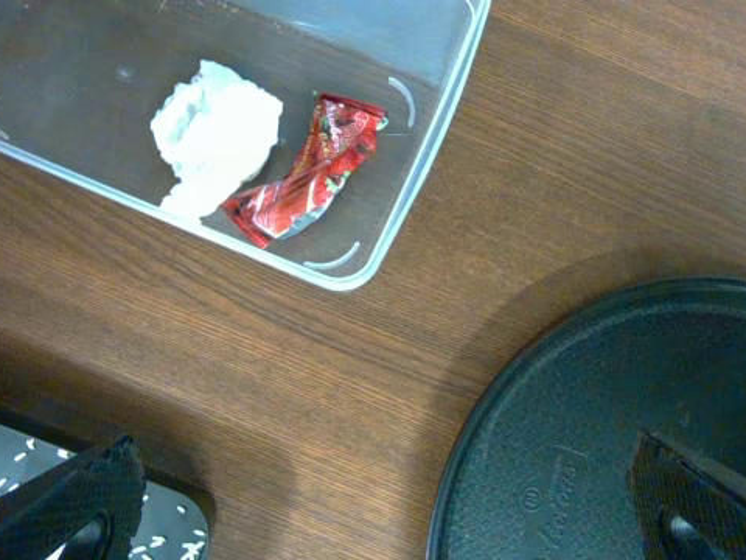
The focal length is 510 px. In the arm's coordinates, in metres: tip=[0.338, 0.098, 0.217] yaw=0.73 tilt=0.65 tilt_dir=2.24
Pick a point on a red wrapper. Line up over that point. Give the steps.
Red wrapper: at (272, 210)
Spot straight below the gripper: (371, 404)
Error right in the image: about -0.061 m
Error up in the image: about 0.112 m
Image right, in the arm's axes = (cos(yaw), sin(yaw)) = (cos(0.73), sin(0.73)) = (0.745, 0.667)
Image up, in the arm's axes = (-sin(yaw), cos(yaw)) = (-0.667, 0.745)
Move = error right * image right + error up * image up = -0.061 * (0.745, 0.667) + 0.112 * (-0.667, 0.745) = (-0.120, 0.043) m
New position = tip + move = (0.338, 0.098) + (-0.120, 0.043) = (0.218, 0.141) m
Distance to move = sqrt((-0.120)^2 + 0.043^2) = 0.127 m
Already lined up (within 0.02 m)? 0.127 >= 0.02, so no
